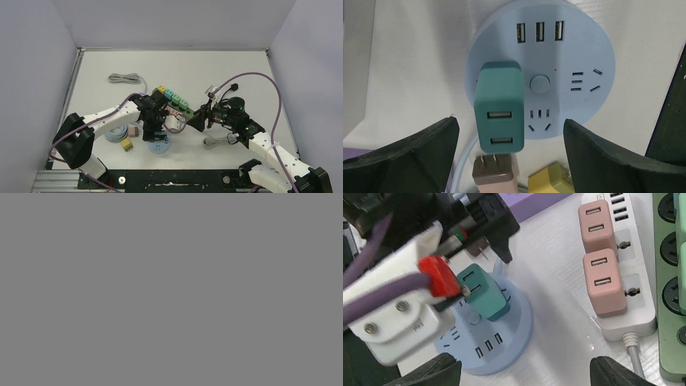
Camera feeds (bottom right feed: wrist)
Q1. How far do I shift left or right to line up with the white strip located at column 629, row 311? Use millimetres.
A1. right: 86 millimetres

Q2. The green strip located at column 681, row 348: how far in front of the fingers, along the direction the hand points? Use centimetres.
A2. ~6.0 centimetres

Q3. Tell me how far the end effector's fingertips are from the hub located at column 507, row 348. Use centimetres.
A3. ~15.7 centimetres

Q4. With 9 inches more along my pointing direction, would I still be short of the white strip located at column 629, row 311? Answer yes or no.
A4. no

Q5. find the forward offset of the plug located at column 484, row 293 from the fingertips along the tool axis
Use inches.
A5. ~4.6 inches

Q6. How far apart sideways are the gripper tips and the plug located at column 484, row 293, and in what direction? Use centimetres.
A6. left: 3.7 centimetres

